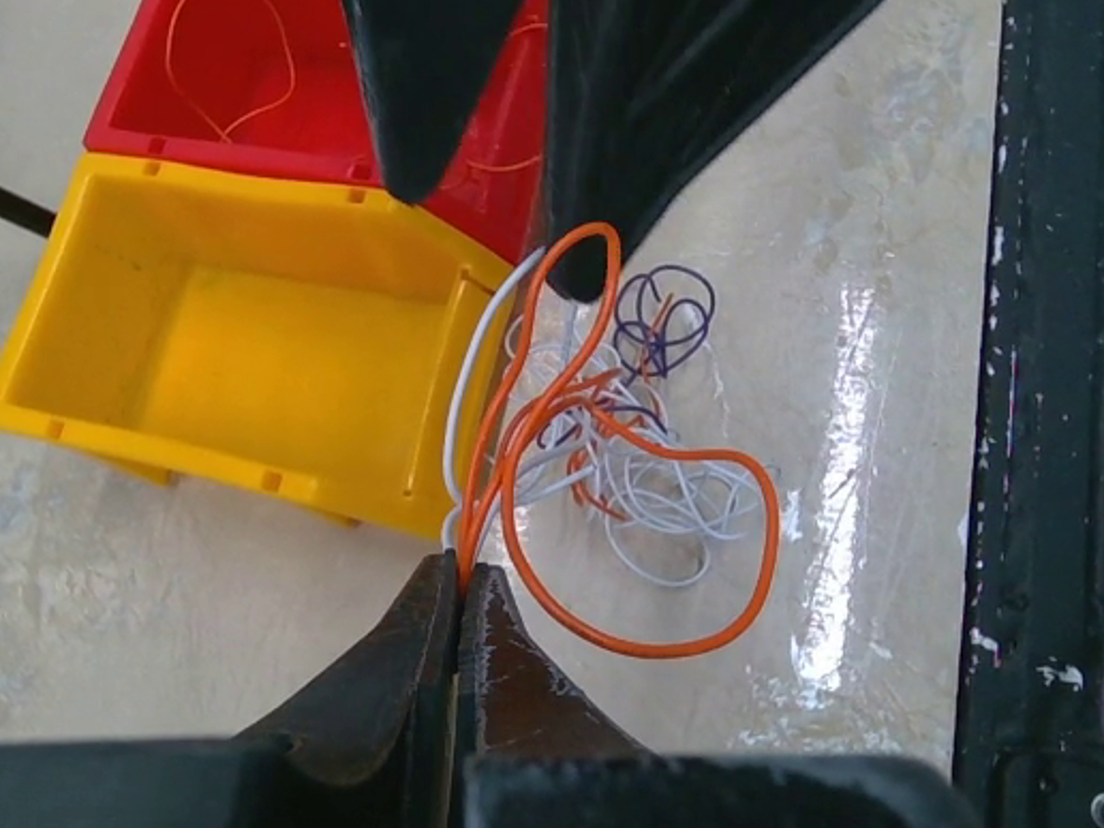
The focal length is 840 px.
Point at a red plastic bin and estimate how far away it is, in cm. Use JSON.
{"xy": [232, 78], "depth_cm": 40.5}
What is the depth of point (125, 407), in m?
0.381
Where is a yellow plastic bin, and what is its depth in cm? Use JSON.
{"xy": [255, 334], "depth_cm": 39.1}
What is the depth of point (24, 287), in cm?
41.8
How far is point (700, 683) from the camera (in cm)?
32.8
